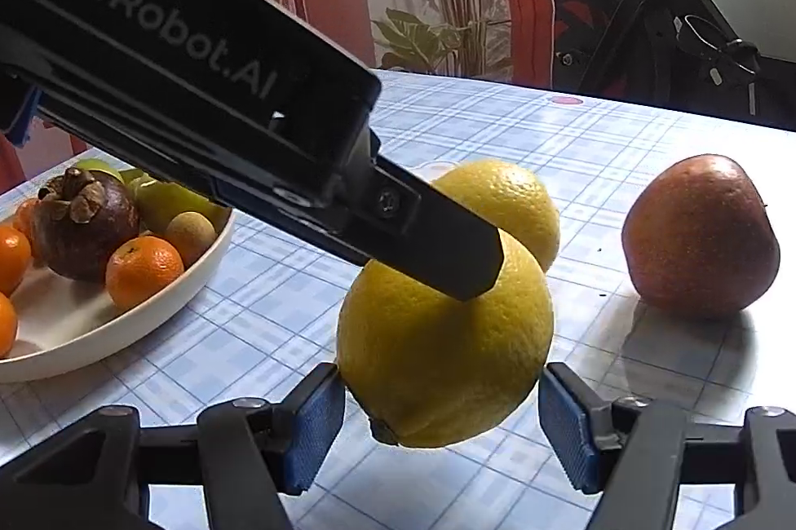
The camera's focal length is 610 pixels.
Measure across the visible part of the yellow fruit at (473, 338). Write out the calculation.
Real span ≈ 4.8 cm
Edge pixels: (340, 367), (553, 321)
Apparent span = √((553 - 340)² + (367 - 321)²) = 218 px
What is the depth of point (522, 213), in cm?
22.7
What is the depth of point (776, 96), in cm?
85.1
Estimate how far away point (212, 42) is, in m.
0.070
